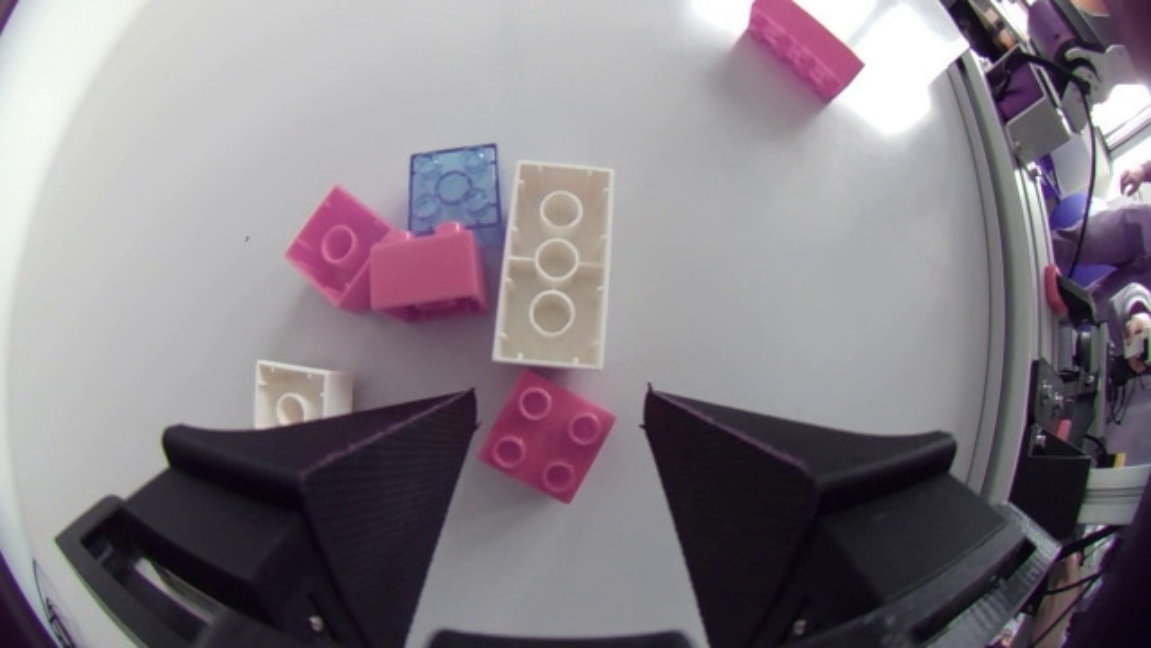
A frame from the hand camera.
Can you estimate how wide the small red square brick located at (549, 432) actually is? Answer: about 3.0 centimetres
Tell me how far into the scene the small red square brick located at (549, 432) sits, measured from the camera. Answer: about 11.3 centimetres
